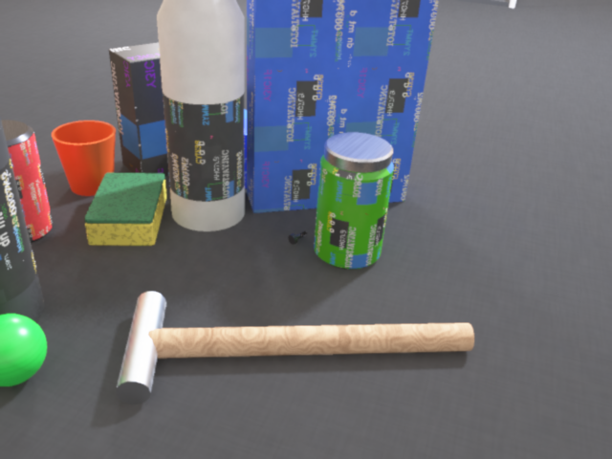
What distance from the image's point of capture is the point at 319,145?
697 millimetres

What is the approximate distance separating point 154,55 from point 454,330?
18.90 inches

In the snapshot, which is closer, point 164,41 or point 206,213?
point 164,41

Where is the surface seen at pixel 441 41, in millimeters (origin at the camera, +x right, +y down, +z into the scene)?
(344, -478, 1488)

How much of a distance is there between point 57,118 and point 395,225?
0.58m

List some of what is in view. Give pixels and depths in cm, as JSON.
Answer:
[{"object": "jar", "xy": [353, 199], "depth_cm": 58.4}, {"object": "hammer", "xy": [266, 342], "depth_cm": 50.5}, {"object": "cup", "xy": [85, 157], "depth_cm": 70.2}, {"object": "sponge", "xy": [126, 209], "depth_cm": 64.9}]

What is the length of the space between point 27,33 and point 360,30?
101.6 centimetres

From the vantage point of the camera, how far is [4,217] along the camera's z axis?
0.47 meters

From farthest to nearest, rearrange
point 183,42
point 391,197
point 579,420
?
point 391,197
point 183,42
point 579,420

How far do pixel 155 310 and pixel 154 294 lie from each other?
0.02m

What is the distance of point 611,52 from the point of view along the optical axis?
1494mm

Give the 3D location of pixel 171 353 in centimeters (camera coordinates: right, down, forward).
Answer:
(-11.4, 10.5, 49.8)

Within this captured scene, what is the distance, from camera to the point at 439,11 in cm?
179.0

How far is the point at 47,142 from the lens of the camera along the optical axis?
0.86 m

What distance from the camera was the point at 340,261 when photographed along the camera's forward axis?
2.053ft

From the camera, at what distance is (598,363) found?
1.755ft

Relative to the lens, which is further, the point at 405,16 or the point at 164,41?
the point at 405,16

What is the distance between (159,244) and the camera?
25.87 inches
